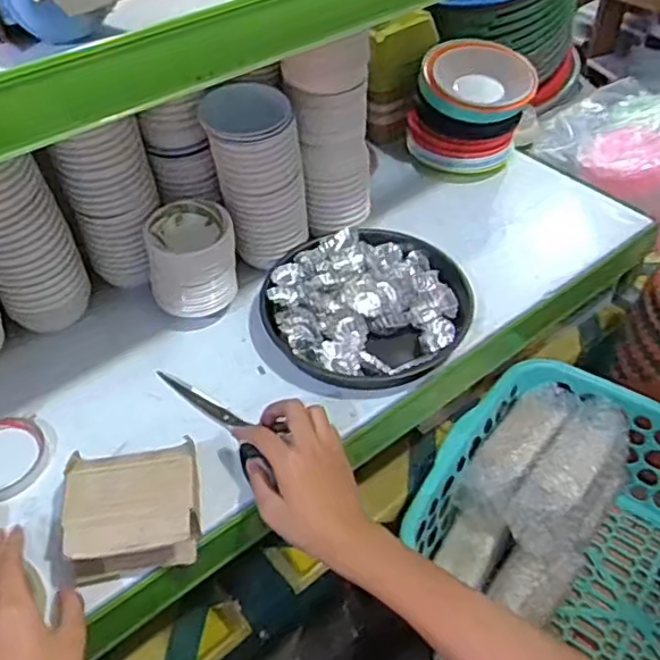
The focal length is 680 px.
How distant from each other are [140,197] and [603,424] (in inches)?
21.65

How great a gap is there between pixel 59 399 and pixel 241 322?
0.20 meters

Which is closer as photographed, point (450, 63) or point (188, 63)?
point (188, 63)

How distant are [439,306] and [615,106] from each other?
0.64m

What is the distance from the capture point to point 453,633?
1.594 ft

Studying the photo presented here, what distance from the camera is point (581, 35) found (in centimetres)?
237.4

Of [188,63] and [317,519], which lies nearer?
[188,63]

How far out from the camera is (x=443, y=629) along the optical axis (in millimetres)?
488

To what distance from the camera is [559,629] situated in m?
0.72

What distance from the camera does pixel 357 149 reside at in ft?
2.48

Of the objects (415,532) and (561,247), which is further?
(561,247)

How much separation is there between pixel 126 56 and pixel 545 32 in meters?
0.98

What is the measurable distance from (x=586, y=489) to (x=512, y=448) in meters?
0.08

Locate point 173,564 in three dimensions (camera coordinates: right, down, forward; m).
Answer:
(-0.123, 0.183, 0.536)

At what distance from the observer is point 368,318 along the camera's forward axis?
0.71 metres

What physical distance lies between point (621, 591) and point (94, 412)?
0.58m

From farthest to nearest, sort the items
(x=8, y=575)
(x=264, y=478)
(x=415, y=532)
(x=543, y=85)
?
(x=543, y=85)
(x=415, y=532)
(x=264, y=478)
(x=8, y=575)

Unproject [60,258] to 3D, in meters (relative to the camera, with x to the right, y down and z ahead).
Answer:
(-0.273, -0.073, 0.680)

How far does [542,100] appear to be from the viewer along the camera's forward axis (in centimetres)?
130.7

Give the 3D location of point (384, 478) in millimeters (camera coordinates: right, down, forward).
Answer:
(61, 166, 770)

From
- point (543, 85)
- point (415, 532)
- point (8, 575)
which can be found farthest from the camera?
point (543, 85)

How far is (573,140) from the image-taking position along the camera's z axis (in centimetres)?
108.7

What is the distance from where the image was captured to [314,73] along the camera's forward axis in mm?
674
